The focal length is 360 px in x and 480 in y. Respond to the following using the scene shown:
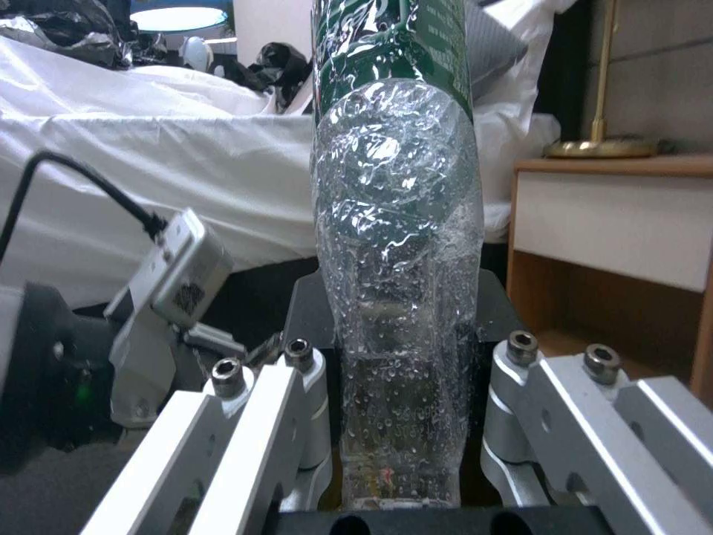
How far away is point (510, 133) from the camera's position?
0.88 m

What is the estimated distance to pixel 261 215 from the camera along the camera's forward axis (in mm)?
686

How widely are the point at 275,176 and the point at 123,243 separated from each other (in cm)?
26.7

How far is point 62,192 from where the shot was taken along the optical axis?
0.52m

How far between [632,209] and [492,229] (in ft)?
0.91

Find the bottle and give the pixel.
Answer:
[394, 297]

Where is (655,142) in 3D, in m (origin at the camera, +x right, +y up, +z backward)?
(0.646, 0.202, -0.775)

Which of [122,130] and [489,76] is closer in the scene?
[122,130]

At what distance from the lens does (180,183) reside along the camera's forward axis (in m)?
0.58

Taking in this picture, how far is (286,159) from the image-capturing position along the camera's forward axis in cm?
68.5

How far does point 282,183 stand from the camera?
688 mm

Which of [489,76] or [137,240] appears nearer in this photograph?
[137,240]

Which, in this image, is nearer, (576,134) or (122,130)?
(122,130)

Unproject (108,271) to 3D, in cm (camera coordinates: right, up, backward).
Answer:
(-40.9, -0.6, -58.9)

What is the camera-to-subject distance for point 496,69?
895 mm

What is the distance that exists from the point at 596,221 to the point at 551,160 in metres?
0.16

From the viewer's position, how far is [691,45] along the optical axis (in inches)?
30.98

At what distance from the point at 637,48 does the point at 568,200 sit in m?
0.37
